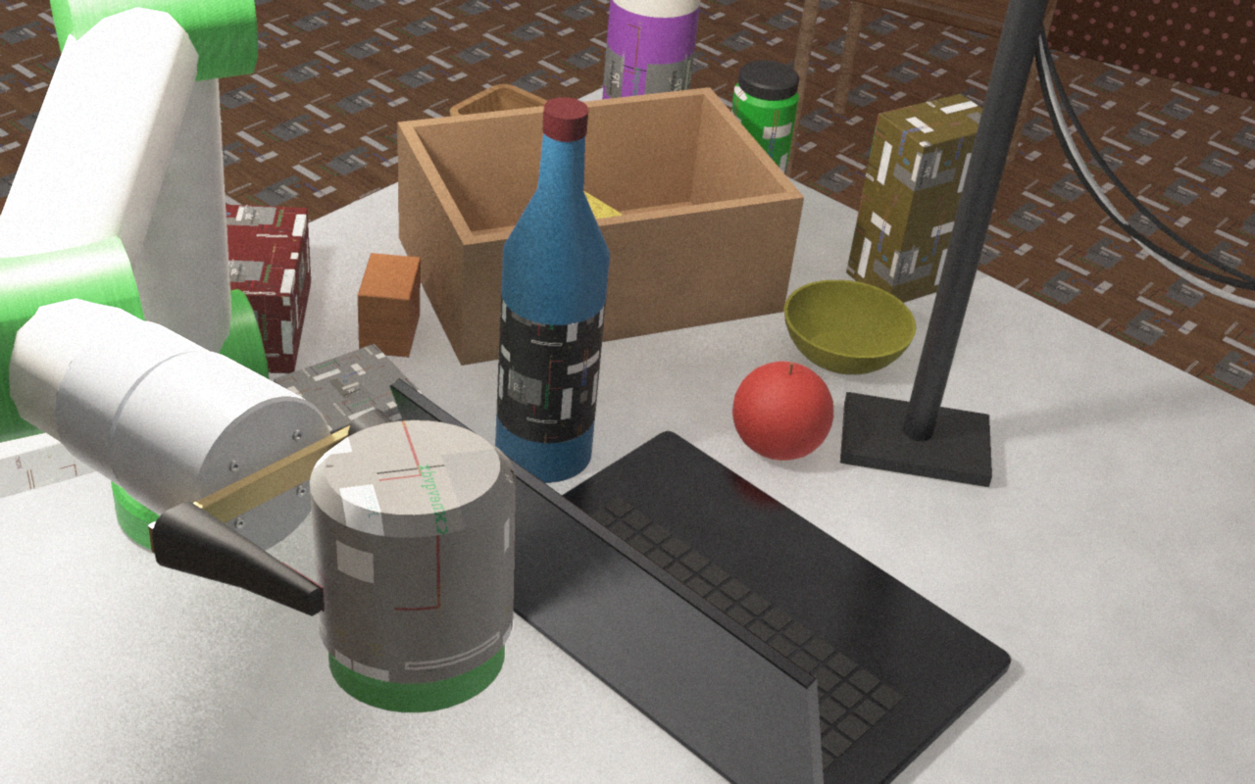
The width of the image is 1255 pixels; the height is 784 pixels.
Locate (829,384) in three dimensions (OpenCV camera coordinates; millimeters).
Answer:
(171, -6, 1332)

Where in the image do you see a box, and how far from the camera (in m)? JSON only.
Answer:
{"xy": [389, 303], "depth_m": 1.278}

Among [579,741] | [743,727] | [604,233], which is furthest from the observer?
[604,233]

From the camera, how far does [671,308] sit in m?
1.36

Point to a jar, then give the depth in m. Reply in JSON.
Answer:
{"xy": [415, 563], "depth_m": 0.582}

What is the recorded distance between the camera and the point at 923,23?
3.85 metres

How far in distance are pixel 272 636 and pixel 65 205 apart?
388 millimetres

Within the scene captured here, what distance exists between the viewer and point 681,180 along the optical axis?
1.52 m

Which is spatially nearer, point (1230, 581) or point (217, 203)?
point (217, 203)

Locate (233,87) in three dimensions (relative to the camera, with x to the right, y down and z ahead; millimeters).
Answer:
(-827, -640, 3309)

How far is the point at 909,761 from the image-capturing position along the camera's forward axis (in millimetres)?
1014

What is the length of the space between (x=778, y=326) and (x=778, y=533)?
0.28 metres

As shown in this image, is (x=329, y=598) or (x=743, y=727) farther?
(x=743, y=727)

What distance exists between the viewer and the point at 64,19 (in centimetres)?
85.8

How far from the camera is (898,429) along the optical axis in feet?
4.16

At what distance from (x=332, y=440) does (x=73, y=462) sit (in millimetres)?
539

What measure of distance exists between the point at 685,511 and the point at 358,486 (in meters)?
0.60

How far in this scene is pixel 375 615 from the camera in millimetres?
595

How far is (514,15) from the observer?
12.110 ft
